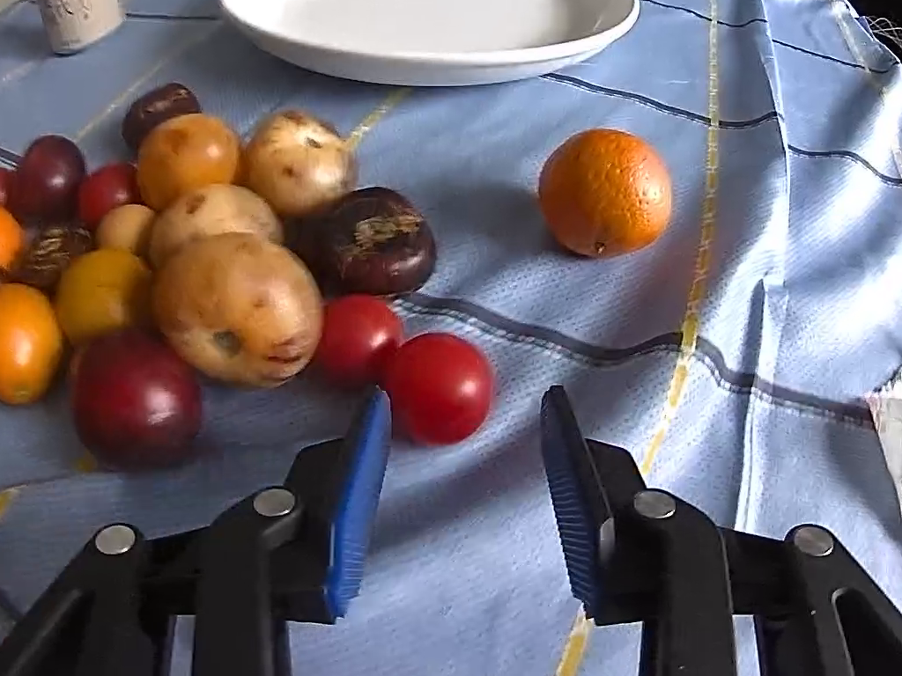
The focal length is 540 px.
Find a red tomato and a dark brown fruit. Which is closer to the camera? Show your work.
Red tomato: at (436, 381), depth ~ 13.7 cm
Dark brown fruit: at (172, 99), depth ~ 22.4 cm
Depths: 13.7 < 22.4
Closer to the camera: red tomato
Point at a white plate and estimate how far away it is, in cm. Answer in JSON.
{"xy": [407, 0], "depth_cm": 32.9}
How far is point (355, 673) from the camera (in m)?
0.100
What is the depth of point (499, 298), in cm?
18.4
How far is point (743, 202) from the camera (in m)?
0.209
